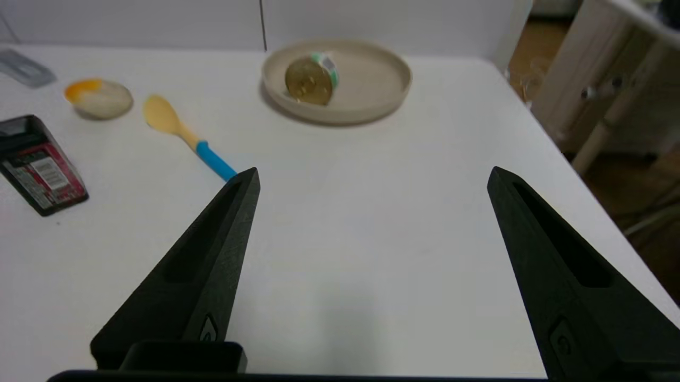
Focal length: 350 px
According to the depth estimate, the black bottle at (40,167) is 28.5 centimetres from the camera.
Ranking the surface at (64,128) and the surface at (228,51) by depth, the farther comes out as the surface at (228,51).
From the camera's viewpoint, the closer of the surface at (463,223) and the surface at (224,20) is the surface at (463,223).
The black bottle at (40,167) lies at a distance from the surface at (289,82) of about 27.6 centimetres.
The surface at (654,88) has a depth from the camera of 127.9 centimetres.
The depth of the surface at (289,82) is 45.0 centimetres.
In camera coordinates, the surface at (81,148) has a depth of 37.9 centimetres.
